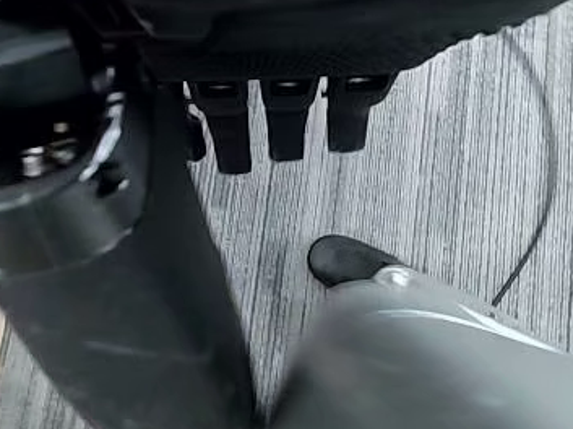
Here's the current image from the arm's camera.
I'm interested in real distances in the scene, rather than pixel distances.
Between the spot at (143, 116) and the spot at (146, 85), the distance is 0.005 m.
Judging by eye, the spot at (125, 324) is 0.079 m from the camera.
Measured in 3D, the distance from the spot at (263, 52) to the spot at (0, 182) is 0.041 m.
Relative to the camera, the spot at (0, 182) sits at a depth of 0.065 m.
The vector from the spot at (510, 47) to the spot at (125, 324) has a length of 0.645 m.
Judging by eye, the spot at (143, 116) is 0.069 m from the camera.
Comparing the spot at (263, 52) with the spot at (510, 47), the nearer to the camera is the spot at (263, 52).
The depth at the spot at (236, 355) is 0.101 m.
